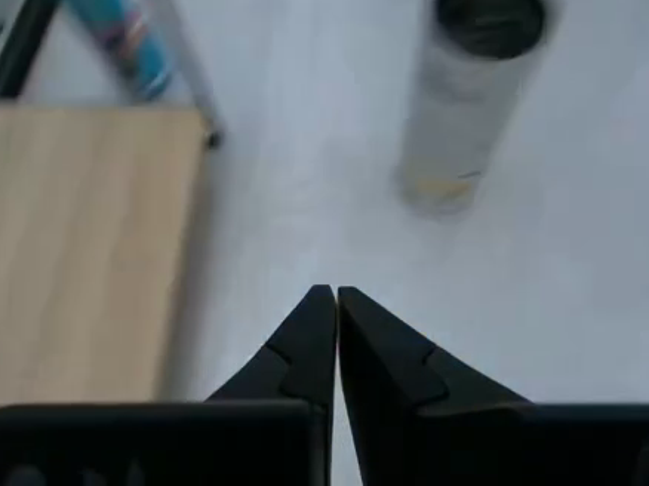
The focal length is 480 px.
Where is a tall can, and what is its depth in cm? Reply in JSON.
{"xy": [483, 9], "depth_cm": 21.1}
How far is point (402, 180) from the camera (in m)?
0.342
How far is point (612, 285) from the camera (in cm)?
30.8
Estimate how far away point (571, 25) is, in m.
0.397
